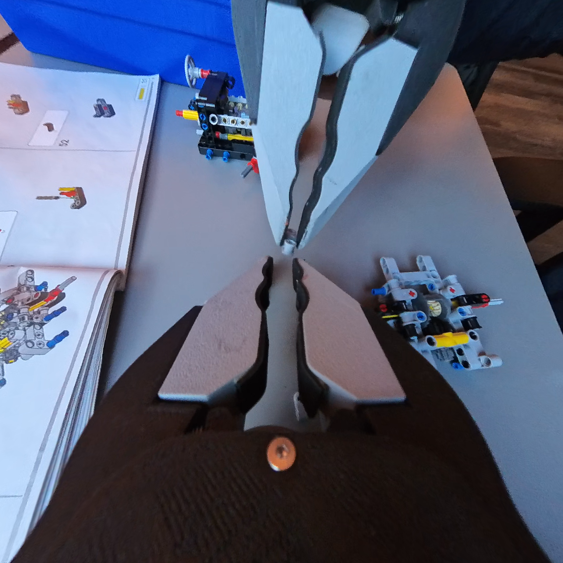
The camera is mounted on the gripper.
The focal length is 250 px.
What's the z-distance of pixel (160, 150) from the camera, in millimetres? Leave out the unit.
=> 239
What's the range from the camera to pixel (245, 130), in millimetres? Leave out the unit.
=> 238
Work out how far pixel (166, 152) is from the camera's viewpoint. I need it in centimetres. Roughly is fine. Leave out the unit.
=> 24
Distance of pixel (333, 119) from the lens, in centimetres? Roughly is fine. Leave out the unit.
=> 11
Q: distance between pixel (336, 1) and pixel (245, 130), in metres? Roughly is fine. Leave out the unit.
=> 0.15
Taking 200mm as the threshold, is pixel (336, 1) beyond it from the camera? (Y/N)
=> N
